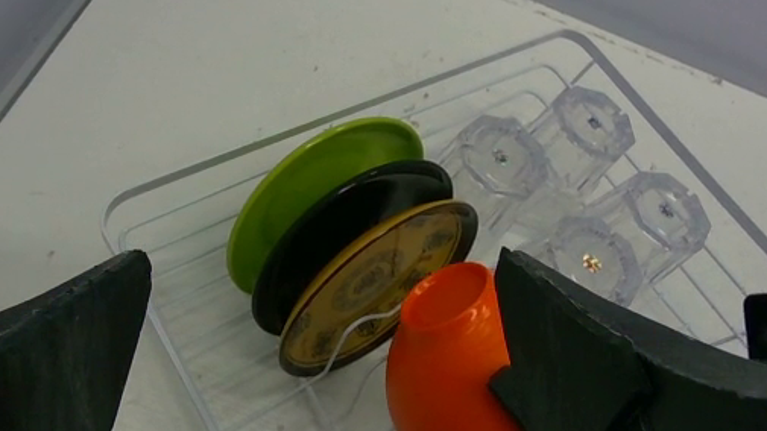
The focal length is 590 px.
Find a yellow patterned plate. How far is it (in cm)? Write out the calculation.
Position in the image: (378, 290)
Edge pixels: (288, 371), (459, 200)
Span in the image = √((459 - 288)² + (371 - 200)²) = 242 px
True span ≈ 14.2 cm
Depth = focal length · true span / span in the image = 590 · 14.2 / 242 = 34.6 cm
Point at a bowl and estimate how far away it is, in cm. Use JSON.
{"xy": [462, 375], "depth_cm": 25.6}
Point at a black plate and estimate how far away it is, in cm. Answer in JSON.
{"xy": [340, 239], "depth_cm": 31.9}
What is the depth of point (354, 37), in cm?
57.4
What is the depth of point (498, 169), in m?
0.394
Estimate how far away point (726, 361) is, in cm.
8.2
